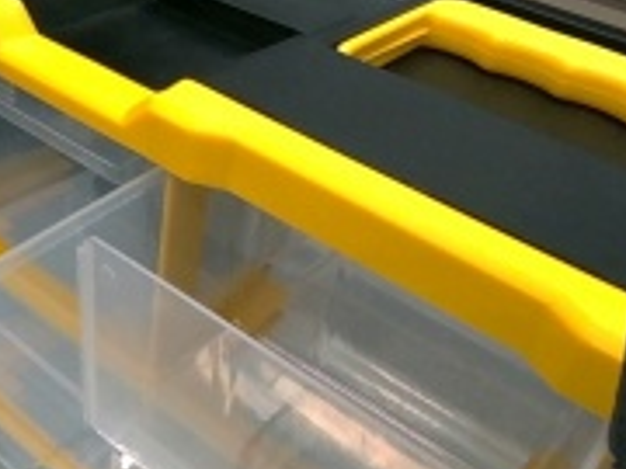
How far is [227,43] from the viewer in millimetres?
234

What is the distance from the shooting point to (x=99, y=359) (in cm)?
19.2

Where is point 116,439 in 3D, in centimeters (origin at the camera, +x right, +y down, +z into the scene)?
(-5.6, 5.8, 20.7)

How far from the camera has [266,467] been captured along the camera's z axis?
0.17m

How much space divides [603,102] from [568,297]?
0.405 ft

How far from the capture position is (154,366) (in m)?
0.18

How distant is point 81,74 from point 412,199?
0.10 metres

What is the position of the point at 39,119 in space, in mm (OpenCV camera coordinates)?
(-79, -33, 210)

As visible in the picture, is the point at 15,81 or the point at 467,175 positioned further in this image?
the point at 15,81

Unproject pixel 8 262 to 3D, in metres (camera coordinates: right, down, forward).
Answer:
(-0.065, 0.006, 0.155)

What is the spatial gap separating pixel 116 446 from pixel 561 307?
12.9 centimetres

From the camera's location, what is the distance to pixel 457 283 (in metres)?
0.16

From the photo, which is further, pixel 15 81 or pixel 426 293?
pixel 15 81

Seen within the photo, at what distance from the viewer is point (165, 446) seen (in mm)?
193

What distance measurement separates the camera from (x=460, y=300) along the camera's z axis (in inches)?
6.16

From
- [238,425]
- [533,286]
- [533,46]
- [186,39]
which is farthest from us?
[533,46]

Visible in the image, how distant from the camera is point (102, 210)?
17.6 cm

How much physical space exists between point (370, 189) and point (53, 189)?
11.8 cm

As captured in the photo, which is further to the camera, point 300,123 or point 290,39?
point 290,39

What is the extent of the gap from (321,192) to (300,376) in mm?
40

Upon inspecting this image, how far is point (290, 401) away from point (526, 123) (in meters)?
0.13

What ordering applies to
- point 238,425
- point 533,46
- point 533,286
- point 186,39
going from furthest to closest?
point 533,46 > point 186,39 > point 238,425 > point 533,286

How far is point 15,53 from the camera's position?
0.21 metres
